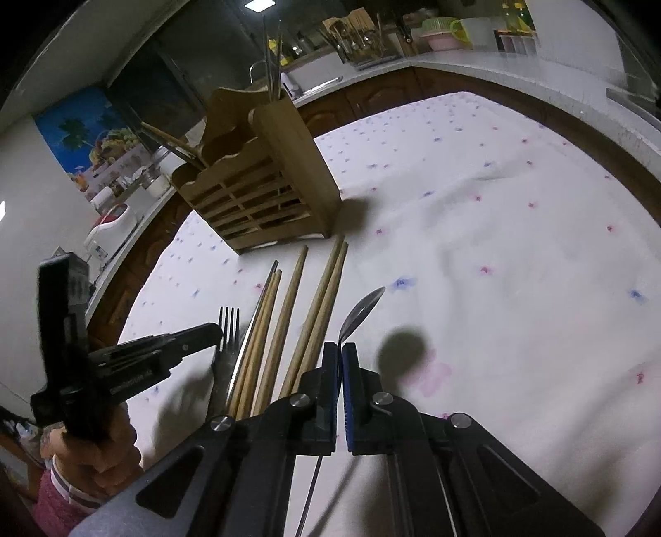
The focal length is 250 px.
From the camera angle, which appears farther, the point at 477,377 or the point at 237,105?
the point at 237,105

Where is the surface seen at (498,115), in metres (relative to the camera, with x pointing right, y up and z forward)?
(0.238, 0.247, 0.255)

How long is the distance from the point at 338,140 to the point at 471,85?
1.304ft

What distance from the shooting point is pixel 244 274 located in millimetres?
272

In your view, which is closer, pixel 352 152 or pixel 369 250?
pixel 369 250

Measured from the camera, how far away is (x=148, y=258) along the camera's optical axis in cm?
99.4

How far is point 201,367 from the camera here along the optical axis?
210mm

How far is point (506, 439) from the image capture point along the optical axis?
0.084 metres

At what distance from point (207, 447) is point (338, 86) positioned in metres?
1.293

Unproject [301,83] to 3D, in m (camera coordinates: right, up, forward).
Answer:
(-0.229, 1.313, 1.282)

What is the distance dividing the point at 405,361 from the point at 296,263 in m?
0.139

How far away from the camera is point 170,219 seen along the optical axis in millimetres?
1165

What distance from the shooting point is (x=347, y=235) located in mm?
230

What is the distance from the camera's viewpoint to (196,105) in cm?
147.6

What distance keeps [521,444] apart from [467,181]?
213 millimetres

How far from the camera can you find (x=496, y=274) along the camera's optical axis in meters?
0.139

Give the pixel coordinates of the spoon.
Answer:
[360,310]

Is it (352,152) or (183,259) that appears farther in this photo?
(183,259)
